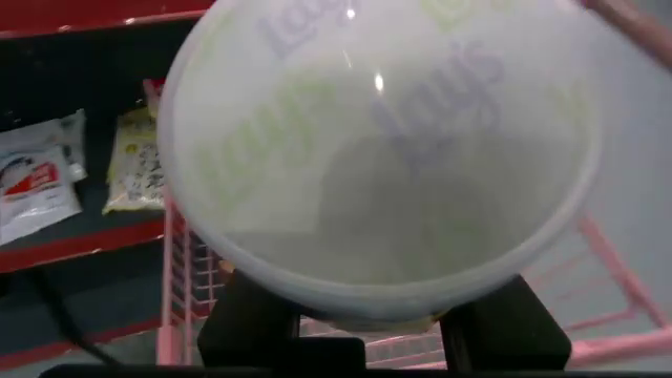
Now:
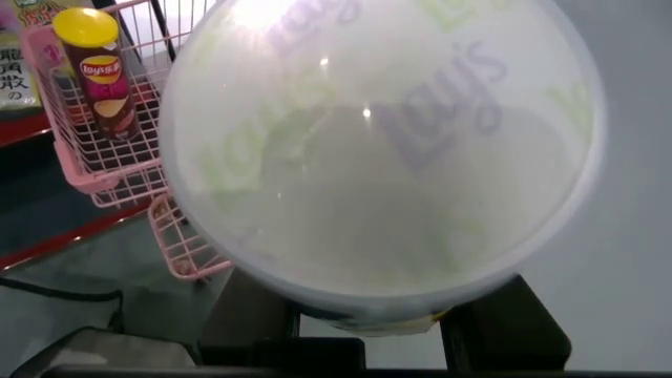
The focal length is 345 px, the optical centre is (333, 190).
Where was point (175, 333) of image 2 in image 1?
out of view
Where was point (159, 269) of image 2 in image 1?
out of view
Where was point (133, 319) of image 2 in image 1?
out of view
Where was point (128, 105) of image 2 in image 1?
hidden
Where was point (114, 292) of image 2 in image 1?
out of view
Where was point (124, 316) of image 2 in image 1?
out of view
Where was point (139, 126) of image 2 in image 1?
hidden
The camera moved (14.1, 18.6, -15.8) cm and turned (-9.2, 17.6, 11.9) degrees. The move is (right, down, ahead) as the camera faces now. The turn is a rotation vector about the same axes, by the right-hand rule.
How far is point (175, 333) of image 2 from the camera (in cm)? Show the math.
In image 1: out of view, so can't triangulate
Estimated depth ≈ 100.5 cm
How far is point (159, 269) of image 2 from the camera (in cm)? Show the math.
In image 1: out of view, so can't triangulate
Estimated depth ≈ 105.3 cm
